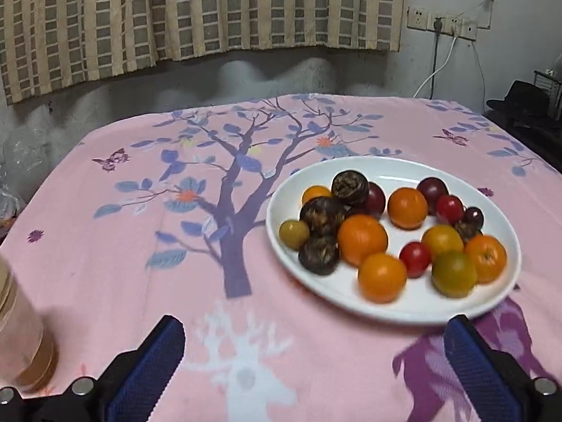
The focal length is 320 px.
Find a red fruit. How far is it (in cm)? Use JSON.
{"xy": [414, 255], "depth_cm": 26.4}
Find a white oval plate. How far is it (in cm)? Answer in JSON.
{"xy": [420, 305], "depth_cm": 25.2}
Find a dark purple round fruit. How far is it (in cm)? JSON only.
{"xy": [432, 187], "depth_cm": 33.8}
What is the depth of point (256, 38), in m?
0.859
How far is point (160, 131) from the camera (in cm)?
52.7
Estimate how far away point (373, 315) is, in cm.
21.2
